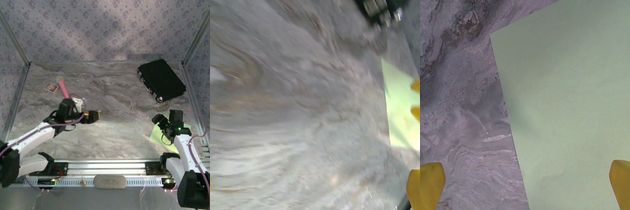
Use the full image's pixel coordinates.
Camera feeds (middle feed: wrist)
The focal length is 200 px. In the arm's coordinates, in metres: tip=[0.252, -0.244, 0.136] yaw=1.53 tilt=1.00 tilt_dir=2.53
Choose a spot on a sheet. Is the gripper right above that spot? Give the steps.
Sheet: pixel (402, 112)
Where the gripper would land: (223, 179)
Error right in the image ~ 0.388 m
Error up in the image ~ 0.146 m
Image right, in the arm's axes = (cos(yaw), sin(yaw)) = (cos(1.53), sin(1.53)) = (0.041, 0.999)
Image up, in the arm's axes = (-sin(yaw), cos(yaw)) = (-0.999, 0.041)
Move = error right * image right + error up * image up = 0.388 * (0.041, 0.999) + 0.146 * (-0.999, 0.041) = (-0.130, 0.394) m
Goal = tip + move = (0.252, -0.244) + (-0.130, 0.394) = (0.122, 0.150) m
Length of the move = sqrt((-0.130)**2 + 0.394**2) = 0.415 m
Lined up (within 0.02 m)? 0.415 >= 0.02, so no
